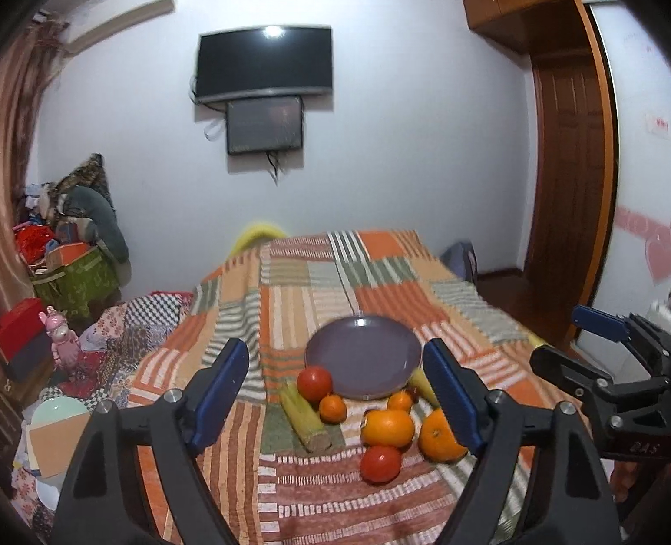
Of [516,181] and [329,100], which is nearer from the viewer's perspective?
[329,100]

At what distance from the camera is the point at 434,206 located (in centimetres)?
163.5

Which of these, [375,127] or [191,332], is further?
[375,127]

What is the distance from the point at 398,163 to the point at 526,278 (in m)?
1.552

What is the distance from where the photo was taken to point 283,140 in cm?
120.9

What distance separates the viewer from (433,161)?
151.1cm

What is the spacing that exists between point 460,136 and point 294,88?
110.7 centimetres

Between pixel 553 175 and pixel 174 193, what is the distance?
2.634m

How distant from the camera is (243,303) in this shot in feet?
1.889

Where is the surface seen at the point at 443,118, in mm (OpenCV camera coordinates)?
(690, -987, 1409)

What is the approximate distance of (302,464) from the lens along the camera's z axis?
252mm

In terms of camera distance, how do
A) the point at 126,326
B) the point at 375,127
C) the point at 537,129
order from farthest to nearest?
1. the point at 537,129
2. the point at 375,127
3. the point at 126,326

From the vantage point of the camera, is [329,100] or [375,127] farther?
[375,127]

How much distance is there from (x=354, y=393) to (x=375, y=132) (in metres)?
1.418

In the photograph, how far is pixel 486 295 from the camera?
1.784m

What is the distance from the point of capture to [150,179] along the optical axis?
1159mm

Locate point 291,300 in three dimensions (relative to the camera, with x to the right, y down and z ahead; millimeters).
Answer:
(-98, 61, 583)

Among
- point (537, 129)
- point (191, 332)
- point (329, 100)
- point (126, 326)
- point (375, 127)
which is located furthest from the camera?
point (537, 129)

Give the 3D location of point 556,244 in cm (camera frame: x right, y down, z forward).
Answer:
(173.9, -22.0, 156.0)

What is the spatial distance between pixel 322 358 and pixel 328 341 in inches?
1.71

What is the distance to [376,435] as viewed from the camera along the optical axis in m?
0.252

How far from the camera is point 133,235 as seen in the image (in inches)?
48.78

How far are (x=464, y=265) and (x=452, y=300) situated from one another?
1.045 metres
